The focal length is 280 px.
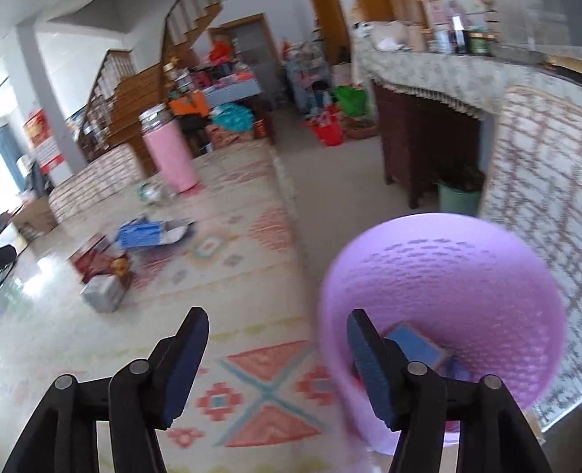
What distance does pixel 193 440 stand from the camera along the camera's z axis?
153mm

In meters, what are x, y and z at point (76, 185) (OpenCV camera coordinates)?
(-0.750, -0.185, 0.741)

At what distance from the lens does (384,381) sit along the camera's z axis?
71 mm

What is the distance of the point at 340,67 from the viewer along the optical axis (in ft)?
10.139

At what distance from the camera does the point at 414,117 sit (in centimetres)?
118.0

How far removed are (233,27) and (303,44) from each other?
1.586m

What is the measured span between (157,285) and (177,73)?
3.135 meters

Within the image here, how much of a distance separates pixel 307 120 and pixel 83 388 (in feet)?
12.747

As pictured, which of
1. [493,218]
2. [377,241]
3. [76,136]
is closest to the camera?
[377,241]

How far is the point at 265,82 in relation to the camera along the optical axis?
4.366 meters

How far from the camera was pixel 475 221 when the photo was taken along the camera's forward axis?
0.230 m

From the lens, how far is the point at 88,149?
107.40 inches

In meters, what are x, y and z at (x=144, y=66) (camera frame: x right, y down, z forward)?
(-2.785, -3.329, 4.034)

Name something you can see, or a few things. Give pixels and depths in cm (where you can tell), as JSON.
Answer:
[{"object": "purple perforated basket", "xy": [452, 290], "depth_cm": 28.2}, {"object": "leaning patterned panel", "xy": [564, 201]}, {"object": "green bin", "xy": [459, 196], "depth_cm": 113.1}, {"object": "blue box", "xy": [416, 344], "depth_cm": 30.1}]

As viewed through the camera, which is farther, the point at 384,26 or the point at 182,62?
the point at 182,62

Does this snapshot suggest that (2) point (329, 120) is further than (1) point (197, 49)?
No

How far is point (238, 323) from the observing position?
23.7 centimetres

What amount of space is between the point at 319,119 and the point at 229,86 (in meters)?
1.038
